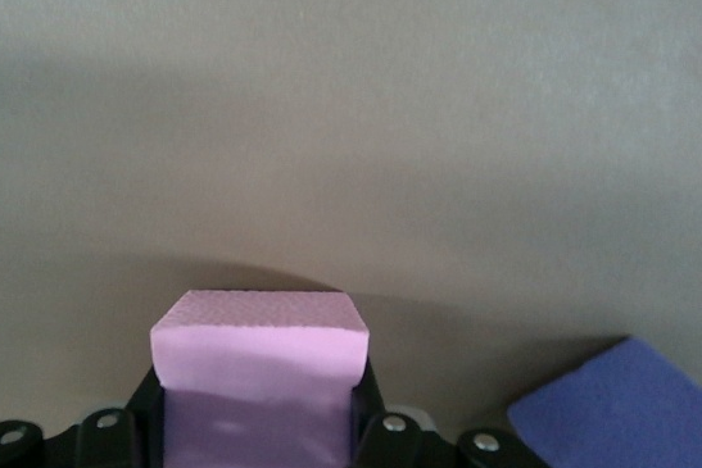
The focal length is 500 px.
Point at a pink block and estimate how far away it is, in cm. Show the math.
Pixel: (258, 369)
Opposite edges: (166, 399), (349, 399)
Apparent span = 349 - 166 = 183 px
Physical span ≈ 4.7 cm
Depth = focal length * physical span / apparent span = 500 * 4.7 / 183 = 12.8 cm
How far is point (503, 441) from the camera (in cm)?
10.5
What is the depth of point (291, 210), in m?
0.183
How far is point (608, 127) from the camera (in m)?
0.171
